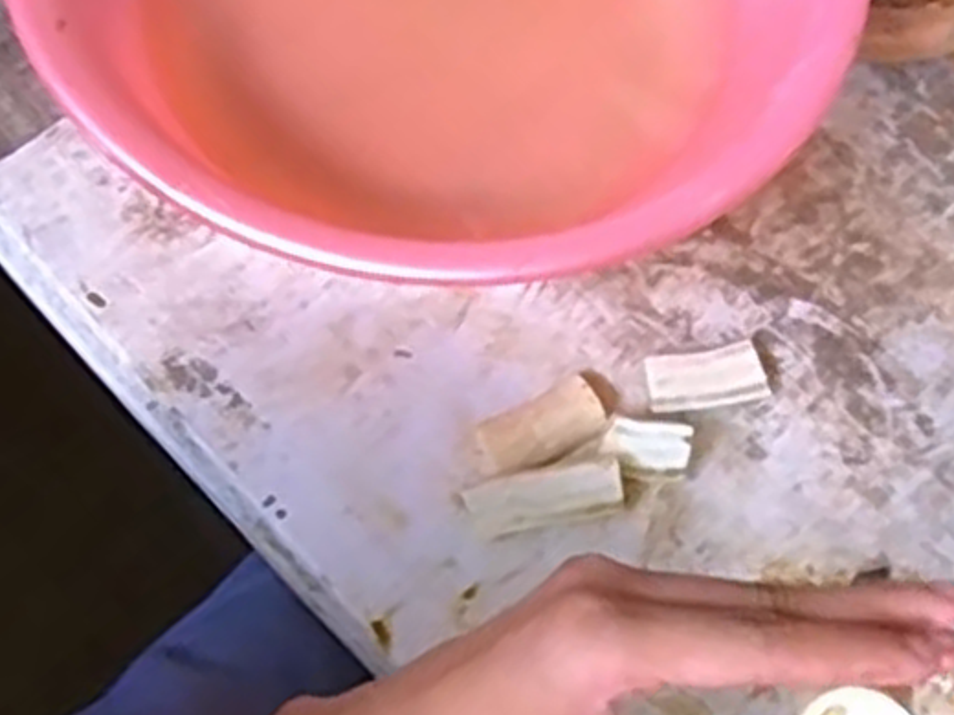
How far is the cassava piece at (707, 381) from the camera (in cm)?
60.6
